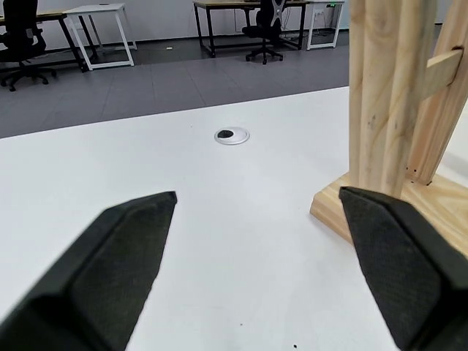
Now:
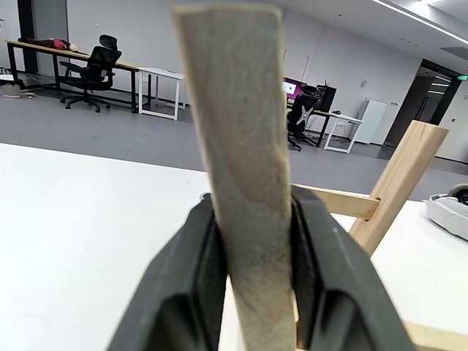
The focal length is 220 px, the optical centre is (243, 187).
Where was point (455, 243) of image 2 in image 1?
out of view
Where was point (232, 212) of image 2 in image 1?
moved
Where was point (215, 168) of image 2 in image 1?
moved
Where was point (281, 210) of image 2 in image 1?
moved
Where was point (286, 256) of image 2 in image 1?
moved
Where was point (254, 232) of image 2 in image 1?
moved
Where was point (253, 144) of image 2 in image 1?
moved
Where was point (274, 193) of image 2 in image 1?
moved
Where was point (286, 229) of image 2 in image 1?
moved
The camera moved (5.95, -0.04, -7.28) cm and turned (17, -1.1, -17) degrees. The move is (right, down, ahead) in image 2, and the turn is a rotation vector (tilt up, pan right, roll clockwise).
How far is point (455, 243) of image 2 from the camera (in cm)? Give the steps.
Match in image 1: out of view, so can't triangulate
Estimated depth ~ 53.6 cm
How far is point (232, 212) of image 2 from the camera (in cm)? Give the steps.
Match in image 1: it moved, so can't triangulate
Estimated depth ~ 6.7 cm
